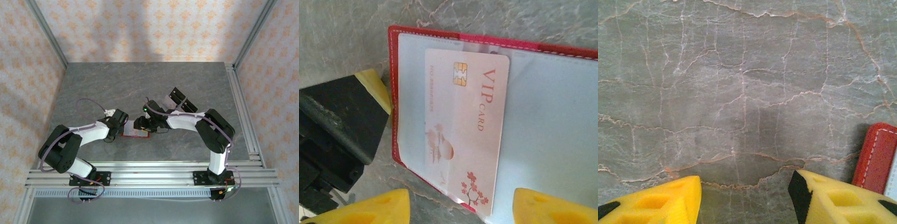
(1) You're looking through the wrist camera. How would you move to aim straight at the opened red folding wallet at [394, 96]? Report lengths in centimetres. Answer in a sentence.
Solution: To center the opened red folding wallet at [394, 96] on the tool axis, the gripper moves 5.1 centimeters to the left and 1.3 centimeters up.
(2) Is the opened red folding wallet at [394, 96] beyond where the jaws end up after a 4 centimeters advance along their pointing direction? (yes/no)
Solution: yes
